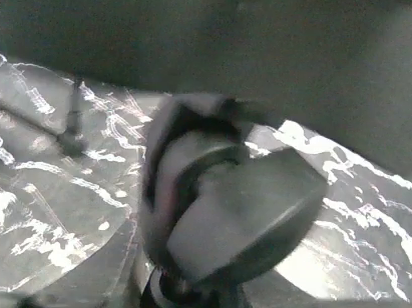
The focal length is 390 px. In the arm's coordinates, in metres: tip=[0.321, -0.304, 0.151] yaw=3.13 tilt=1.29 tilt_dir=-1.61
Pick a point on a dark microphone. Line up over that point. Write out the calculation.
Dark microphone: pixel (223, 204)
Going straight down, the gripper lands at: (181, 225)
Gap right in the picture: about -0.002 m
Gap up in the picture: about -0.020 m (measured parallel to the ground, though from here the point appears above the landing spot)
Picture right, in the arm's axes = (cos(yaw), sin(yaw)) = (cos(3.13), sin(3.13)) = (-1.000, 0.012)
Picture up, in the arm's axes = (-sin(yaw), cos(yaw)) = (-0.012, -1.000)
Move = gap right * picture right + gap up * picture up = -0.002 * (-1.000, 0.012) + (-0.020) * (-0.012, -1.000) = (0.002, 0.020) m
New position = tip + move = (0.321, -0.304) + (0.002, 0.020) = (0.323, -0.284) m
Distance to move = sqrt(0.002^2 + 0.020^2) = 0.02010 m
Already lined up (within 0.02 m)? 0.02010 >= 0.02, so no
